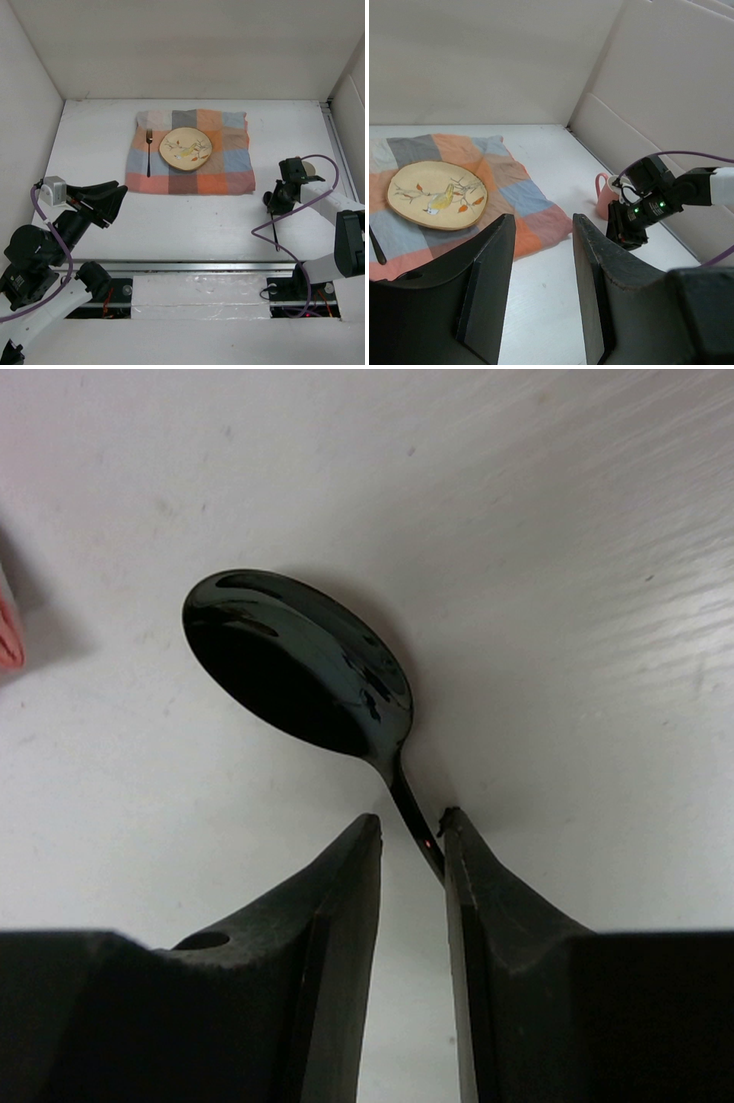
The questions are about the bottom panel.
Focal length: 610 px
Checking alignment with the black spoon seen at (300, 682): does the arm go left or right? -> left
